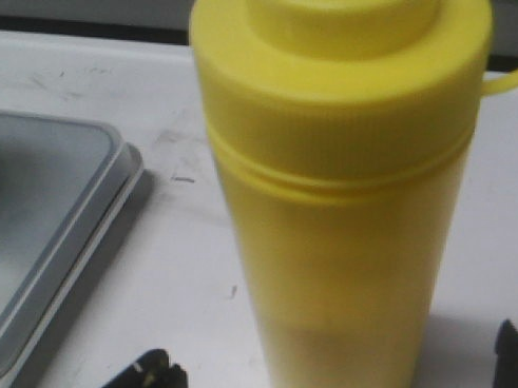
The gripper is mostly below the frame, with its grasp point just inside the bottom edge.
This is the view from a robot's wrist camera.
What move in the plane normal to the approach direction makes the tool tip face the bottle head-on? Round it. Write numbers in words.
Zero centimetres right and six centimetres up.

